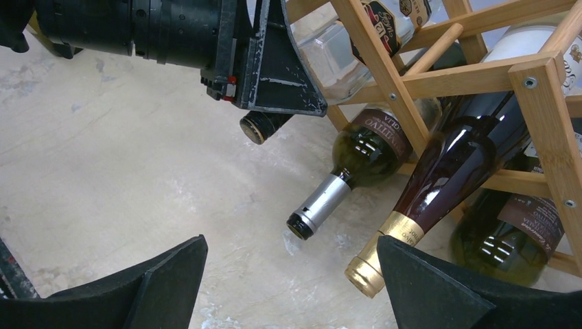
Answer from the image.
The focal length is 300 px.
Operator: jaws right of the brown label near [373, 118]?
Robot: No.
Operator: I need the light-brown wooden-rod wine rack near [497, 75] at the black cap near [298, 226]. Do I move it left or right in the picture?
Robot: Left.
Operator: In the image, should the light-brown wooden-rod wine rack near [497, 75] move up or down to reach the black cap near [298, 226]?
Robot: Down.
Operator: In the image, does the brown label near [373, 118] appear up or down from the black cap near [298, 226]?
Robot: Up.
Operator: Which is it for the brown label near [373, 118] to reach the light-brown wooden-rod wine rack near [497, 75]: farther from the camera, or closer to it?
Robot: Closer.
